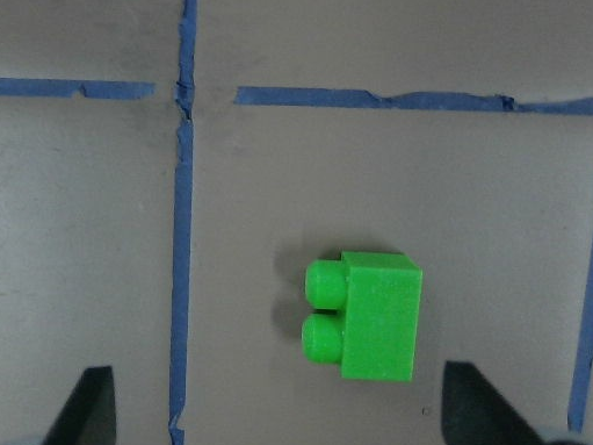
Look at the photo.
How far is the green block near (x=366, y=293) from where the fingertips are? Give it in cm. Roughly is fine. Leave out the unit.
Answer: 13
